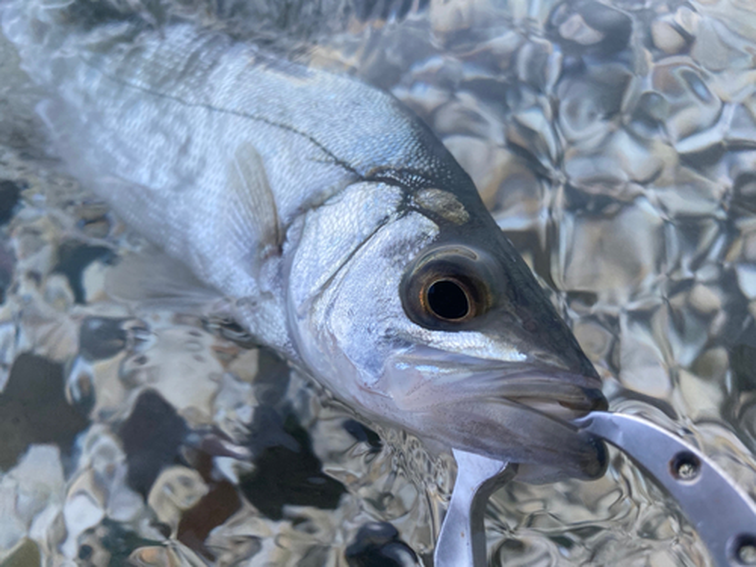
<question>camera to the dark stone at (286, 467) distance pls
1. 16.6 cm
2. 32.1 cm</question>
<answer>2</answer>
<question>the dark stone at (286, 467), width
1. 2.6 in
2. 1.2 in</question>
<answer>2</answer>
